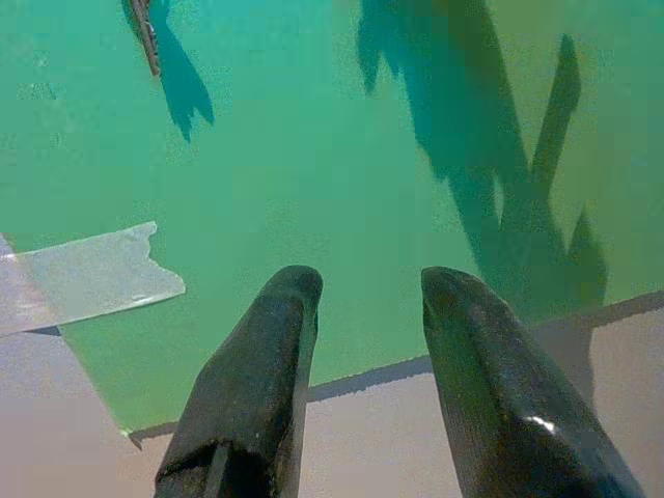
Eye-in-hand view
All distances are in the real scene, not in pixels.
So how far is the point at [85, 411] from the point at [63, 415]?
1.3 cm.
I'd like the distance from the camera to the point at [549, 83].
[A] 22.3 cm [B] 12.7 cm [C] 7.2 cm
[A] 22.3 cm
At what distance from the camera does the point at [159, 131] appear?
[A] 60.3 cm [B] 19.2 cm [C] 10.8 cm [D] 34.0 cm
[B] 19.2 cm
Is the point at [596, 427] further away from the camera than the point at [85, 411]?
[A] No [B] Yes
[A] No
So how far is the point at [549, 83] from the point at [482, 247]?
[A] 21.8 cm [B] 10.1 cm
[B] 10.1 cm
